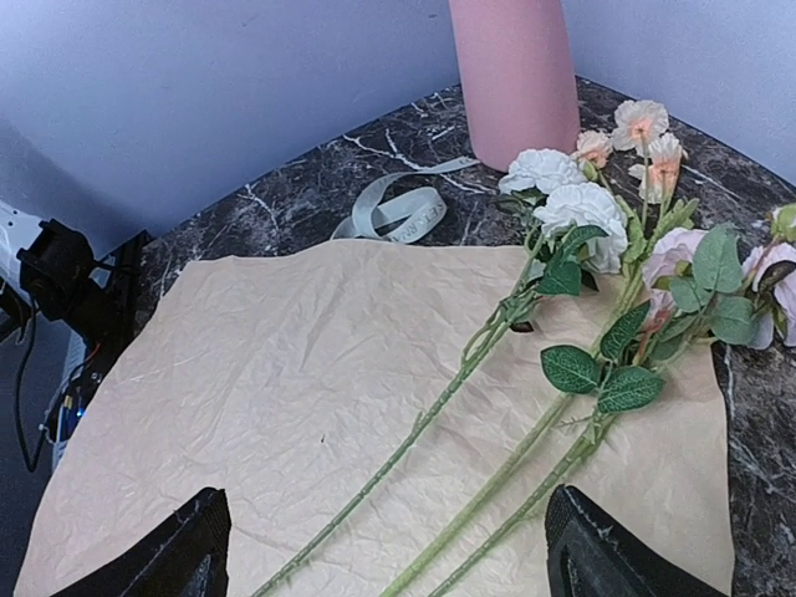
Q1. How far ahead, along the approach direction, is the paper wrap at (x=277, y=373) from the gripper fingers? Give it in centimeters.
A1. Roughly 21.7 cm ahead of the tips.

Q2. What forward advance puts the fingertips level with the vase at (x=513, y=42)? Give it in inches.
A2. 12.1 in in the pointing direction.

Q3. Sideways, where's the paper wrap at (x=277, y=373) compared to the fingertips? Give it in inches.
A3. 3.6 in left to line up with the paper wrap at (x=277, y=373).

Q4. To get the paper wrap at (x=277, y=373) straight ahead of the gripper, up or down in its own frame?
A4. In the gripper's frame, pointing straight at the paper wrap at (x=277, y=373) requires the gripper to move down.

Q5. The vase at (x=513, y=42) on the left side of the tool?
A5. no

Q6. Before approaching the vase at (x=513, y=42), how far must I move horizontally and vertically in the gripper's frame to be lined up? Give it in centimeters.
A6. To line the gripper up with the vase at (x=513, y=42) in its own frame, it should move 10.5 cm right and 15.1 cm up.

